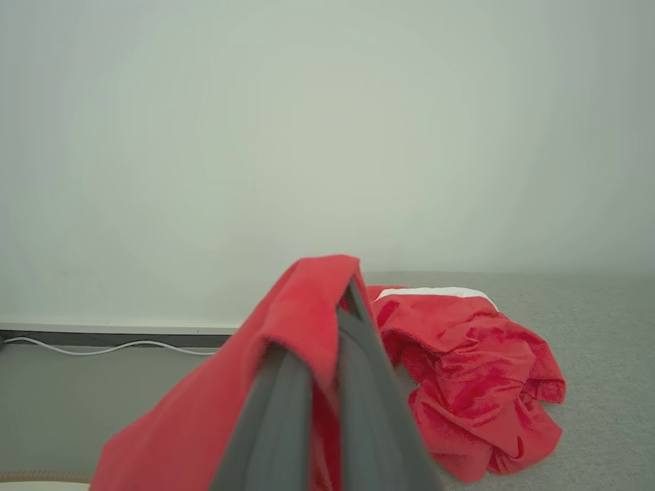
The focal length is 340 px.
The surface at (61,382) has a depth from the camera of 582 millimeters.
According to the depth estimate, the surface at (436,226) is 644 millimeters from the camera.
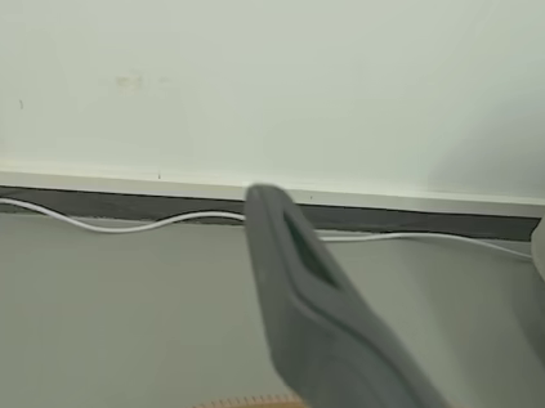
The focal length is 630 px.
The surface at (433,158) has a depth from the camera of 818 millimeters.
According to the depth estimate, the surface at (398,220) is 854 millimeters from the camera.
